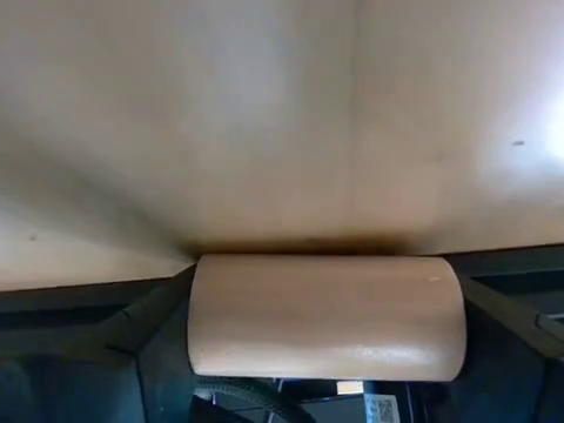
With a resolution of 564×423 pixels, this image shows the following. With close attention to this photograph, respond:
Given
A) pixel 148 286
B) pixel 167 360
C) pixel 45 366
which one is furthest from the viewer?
pixel 148 286

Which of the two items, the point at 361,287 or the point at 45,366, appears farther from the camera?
the point at 361,287

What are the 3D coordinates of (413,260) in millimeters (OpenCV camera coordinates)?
(32, 12, 94)

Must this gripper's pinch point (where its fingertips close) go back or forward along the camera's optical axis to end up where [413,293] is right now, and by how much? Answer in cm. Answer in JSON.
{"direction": "back", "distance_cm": 2.1}

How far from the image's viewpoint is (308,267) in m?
0.094

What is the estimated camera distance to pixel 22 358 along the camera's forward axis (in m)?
0.041

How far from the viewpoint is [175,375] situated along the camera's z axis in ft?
0.265

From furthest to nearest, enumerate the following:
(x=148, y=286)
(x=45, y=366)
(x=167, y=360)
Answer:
(x=148, y=286) → (x=167, y=360) → (x=45, y=366)

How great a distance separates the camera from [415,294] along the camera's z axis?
0.087m

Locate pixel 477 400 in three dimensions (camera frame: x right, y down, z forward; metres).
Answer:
(0.044, 0.042, 0.084)

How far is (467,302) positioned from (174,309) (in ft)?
0.211

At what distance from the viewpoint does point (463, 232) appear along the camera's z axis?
9.8cm

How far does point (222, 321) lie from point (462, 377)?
5.9 centimetres

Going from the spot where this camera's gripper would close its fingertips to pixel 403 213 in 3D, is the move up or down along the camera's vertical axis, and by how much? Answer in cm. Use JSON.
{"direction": "up", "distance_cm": 1.9}

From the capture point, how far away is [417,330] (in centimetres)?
8.5

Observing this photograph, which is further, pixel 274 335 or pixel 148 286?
pixel 148 286

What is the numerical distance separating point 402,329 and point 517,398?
0.024 meters

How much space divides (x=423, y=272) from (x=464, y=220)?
1.7cm

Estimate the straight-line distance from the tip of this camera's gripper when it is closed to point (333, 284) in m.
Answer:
0.018

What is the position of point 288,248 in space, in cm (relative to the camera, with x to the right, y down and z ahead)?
(0.2, 1.0, 10.3)

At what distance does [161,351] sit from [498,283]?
9.3 cm

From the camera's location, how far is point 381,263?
9.4 cm

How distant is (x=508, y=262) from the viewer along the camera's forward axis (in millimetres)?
108

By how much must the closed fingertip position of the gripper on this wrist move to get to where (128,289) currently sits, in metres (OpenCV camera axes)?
(-0.060, 0.005, 0.013)

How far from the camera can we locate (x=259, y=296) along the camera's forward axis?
90 millimetres

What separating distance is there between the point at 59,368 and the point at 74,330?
0.297 ft

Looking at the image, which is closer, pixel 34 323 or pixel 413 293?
pixel 413 293
